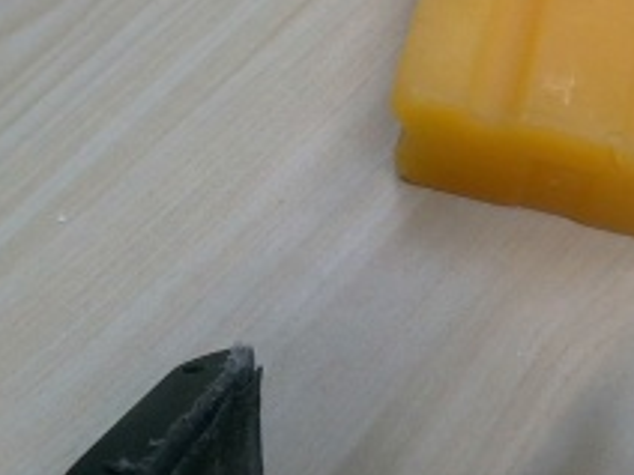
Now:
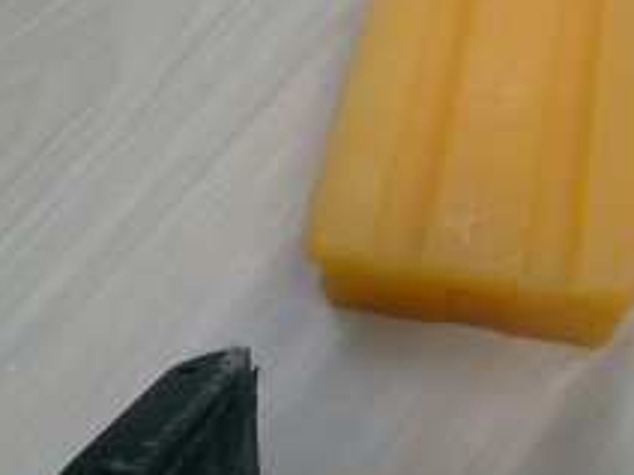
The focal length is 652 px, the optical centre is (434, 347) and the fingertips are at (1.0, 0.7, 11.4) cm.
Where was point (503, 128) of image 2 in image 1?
out of view
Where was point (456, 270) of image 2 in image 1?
[554, 131]
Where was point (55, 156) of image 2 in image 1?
[113, 10]
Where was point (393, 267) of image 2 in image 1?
[486, 126]
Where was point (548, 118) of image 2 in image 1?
out of view
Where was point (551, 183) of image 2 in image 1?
out of view
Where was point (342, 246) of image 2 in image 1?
[435, 98]
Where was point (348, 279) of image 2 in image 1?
[431, 143]
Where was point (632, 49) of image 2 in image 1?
out of view
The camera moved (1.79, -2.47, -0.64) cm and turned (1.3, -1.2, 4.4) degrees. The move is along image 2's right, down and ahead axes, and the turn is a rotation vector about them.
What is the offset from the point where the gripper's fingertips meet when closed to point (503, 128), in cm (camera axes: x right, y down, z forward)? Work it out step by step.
Same point in image 1: out of view, so can't triangulate
Depth by eye ~ 14.1 cm
Right of the camera = (x - centre x) * depth / focal length = (503 - 434) * 14.1 / 652 = 1.5 cm
Down from the camera = (y - centre y) * depth / focal length = (128 - 347) * 14.1 / 652 = -4.7 cm
From the fingertips = (right, down, depth) - fingertips = (1.5, -4.7, 14.1) - (1.0, 0.7, 11.4) = (0.5, -5.4, 2.7) cm
Between the fingers? no
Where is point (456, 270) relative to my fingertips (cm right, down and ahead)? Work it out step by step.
Same point in image 1: (554, 131)
Lens distortion: small
Without the rotation = (554, 131) rotated by (-1.3, 1.2, -4.4) degrees = (551, 137)
Shift in y = 137 - 270 = -133 px
Pixels from centre = 137 - 347 = -210 px
Depth = (focal length * move down - pixels from centre * move ahead) / shift = (652 * (-2.47) - (-210) * (-0.64)) / (-133) = (-1610.44 - 134.4) / (-133) = -1744.84 / (-133) = 13.1 cm
Right of the camera = (x - centre x) * depth / focal length = (456 - 434) * 13.1 / 652 = 0.4 cm
Down from the camera = (y - centre y) * depth / focal length = (270 - 347) * 13.1 / 652 = -1.5 cm
From the fingertips = (right, down, depth) - fingertips = (0.4, -1.5, 13.1) - (1.0, 0.7, 11.4) = (-0.6, -2.2, 1.7) cm
Between the fingers? no
